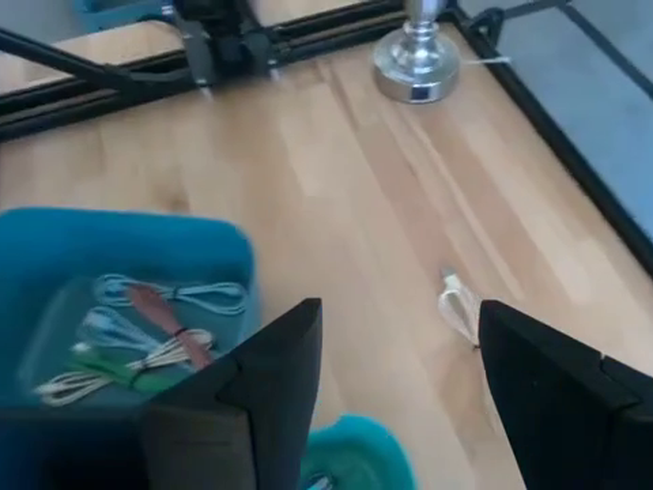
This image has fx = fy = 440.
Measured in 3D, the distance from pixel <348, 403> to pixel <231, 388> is four hundred nine millimetres.
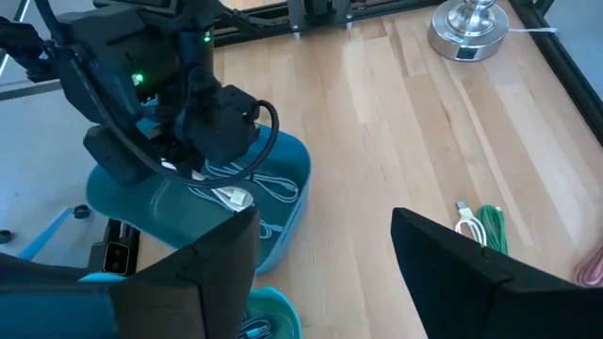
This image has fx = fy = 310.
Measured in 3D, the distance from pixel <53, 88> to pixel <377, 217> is two thousand three hundred millimetres.
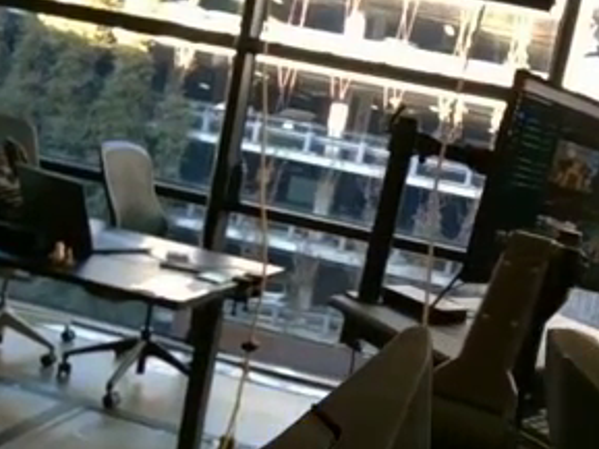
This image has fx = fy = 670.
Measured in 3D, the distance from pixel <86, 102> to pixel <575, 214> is three thousand two hundred fifteen millimetres.
